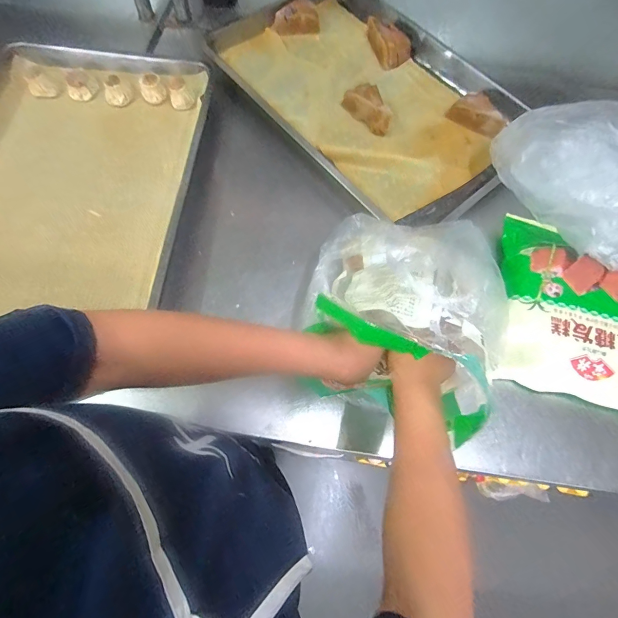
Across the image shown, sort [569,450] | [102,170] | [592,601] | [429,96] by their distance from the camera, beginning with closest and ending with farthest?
[569,450]
[102,170]
[429,96]
[592,601]

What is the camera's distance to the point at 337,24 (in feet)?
2.963

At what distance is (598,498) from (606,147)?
4.067 ft

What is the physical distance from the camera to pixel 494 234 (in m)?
0.700

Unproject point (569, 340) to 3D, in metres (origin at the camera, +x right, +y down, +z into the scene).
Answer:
(0.377, 0.046, 0.550)

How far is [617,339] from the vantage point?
55.2 centimetres

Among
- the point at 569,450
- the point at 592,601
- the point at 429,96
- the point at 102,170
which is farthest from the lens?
the point at 592,601

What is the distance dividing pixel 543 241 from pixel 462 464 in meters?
0.379

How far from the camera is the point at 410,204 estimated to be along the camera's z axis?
0.699 m

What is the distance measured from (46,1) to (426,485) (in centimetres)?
139.9

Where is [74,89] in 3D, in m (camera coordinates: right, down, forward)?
(-0.465, -0.434, 0.750)

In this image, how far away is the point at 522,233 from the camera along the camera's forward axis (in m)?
0.634

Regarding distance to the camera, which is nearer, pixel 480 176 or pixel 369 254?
pixel 369 254

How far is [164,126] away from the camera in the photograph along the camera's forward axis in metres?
0.747

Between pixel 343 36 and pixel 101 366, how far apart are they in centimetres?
92.2

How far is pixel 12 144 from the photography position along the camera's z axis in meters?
0.717

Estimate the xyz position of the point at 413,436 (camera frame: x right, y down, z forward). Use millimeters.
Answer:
(95, 117, 346)

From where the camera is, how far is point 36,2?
98.2 cm

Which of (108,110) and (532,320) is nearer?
(532,320)

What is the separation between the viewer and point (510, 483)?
1.045 m

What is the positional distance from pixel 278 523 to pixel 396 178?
23.99 inches

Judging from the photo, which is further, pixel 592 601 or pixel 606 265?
pixel 592 601

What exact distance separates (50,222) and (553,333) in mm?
840
